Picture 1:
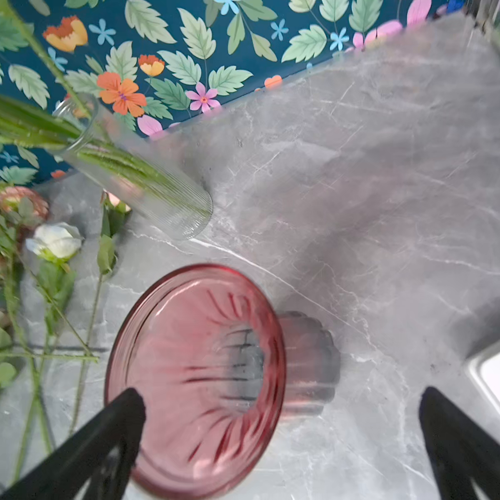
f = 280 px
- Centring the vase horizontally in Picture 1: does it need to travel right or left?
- Right.
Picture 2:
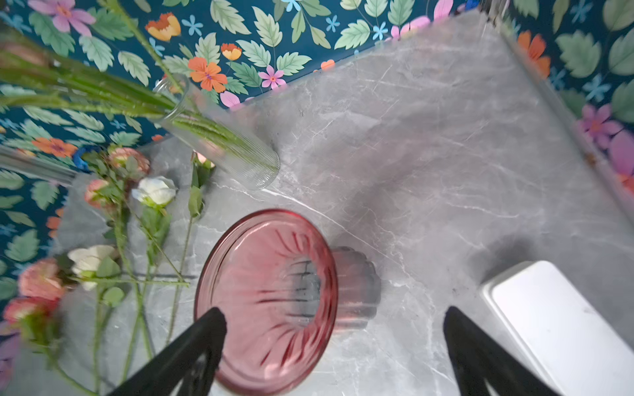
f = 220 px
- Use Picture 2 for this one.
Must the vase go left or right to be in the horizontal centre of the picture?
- Right.
